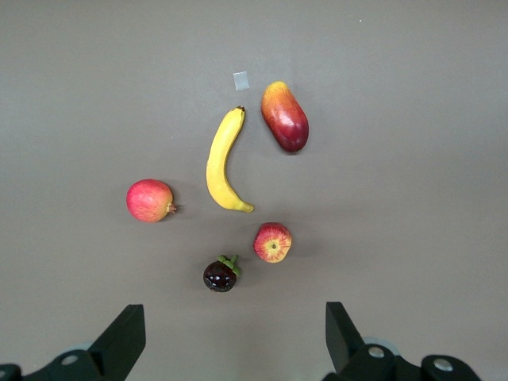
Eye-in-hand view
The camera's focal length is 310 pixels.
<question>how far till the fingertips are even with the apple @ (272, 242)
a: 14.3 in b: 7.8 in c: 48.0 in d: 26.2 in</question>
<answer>a</answer>
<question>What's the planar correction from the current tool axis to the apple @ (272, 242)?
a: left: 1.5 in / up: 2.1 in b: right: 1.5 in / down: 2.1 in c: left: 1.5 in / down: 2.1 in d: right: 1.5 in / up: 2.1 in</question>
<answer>b</answer>
